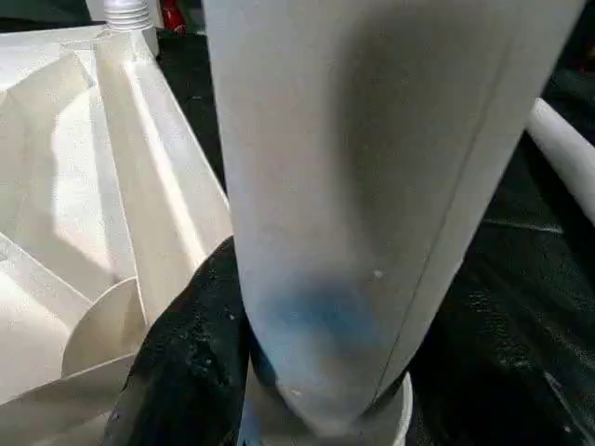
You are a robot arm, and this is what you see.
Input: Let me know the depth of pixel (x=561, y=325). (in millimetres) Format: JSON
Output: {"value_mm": 203}
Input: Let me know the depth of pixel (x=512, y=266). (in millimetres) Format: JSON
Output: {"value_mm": 235}
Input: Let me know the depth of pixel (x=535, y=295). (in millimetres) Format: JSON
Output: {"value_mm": 218}
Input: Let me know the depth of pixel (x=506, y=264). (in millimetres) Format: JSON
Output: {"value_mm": 236}
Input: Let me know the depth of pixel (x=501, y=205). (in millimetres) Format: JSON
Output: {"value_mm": 280}
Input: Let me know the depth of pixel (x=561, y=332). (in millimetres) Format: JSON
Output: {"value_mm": 200}
